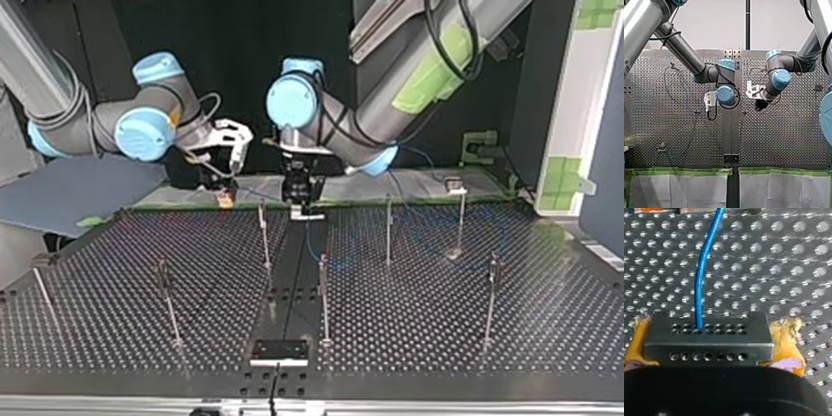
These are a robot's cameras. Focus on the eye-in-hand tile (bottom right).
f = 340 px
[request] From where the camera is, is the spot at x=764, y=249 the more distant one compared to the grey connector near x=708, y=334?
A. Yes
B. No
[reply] A
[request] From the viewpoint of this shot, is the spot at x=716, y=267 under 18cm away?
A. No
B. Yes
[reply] A
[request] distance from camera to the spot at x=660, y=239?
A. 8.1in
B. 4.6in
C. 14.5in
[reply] C
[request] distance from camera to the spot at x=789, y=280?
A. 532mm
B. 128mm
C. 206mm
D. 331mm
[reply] D
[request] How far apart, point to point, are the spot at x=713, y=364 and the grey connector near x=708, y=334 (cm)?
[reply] 1.0cm
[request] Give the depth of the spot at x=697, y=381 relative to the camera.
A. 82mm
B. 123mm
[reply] A
